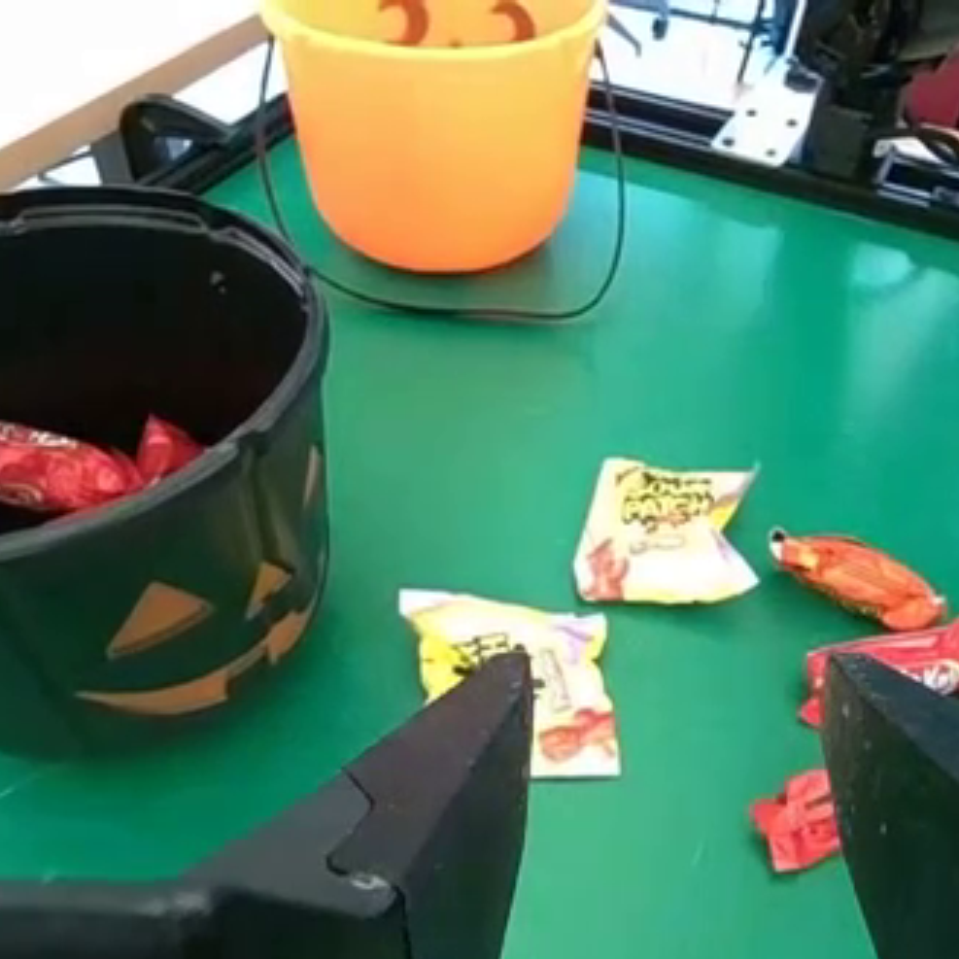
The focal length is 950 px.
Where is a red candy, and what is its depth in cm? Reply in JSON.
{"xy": [942, 657], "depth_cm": 35.6}
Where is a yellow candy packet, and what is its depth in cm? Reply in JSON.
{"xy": [657, 555], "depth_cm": 38.6}
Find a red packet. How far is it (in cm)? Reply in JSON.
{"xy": [794, 817], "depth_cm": 31.5}
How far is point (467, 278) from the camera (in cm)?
53.7
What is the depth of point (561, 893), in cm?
30.6
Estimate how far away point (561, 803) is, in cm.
32.6
